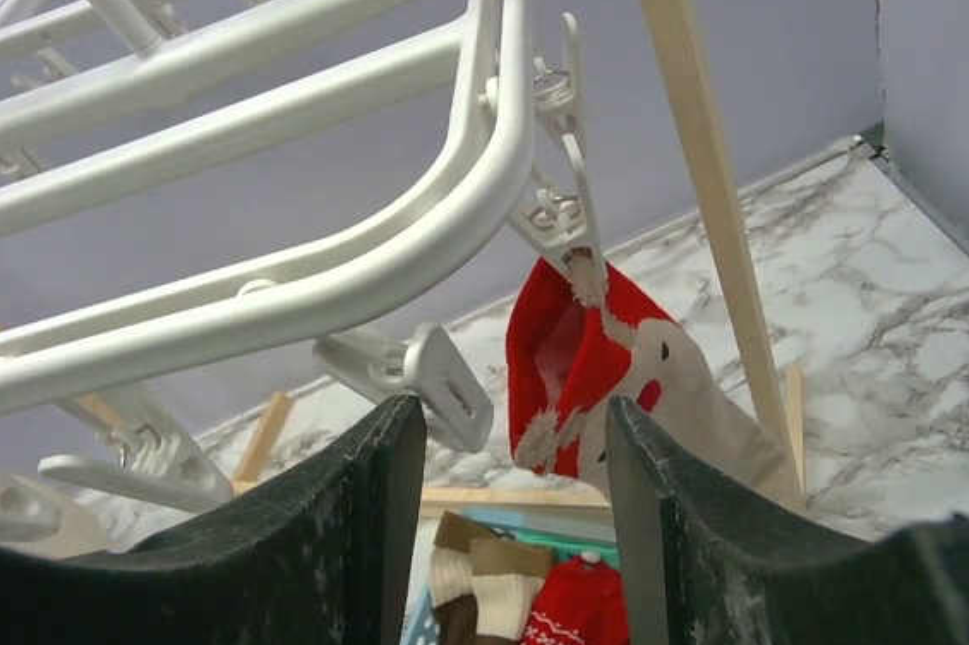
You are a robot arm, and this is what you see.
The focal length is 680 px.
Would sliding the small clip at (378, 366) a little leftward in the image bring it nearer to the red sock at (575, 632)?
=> No.
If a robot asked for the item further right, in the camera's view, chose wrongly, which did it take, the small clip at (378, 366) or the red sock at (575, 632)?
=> The small clip.
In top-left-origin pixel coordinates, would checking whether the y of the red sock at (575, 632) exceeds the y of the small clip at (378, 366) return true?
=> Yes.
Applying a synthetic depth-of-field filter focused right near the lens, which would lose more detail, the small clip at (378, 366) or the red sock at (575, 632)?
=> The red sock.
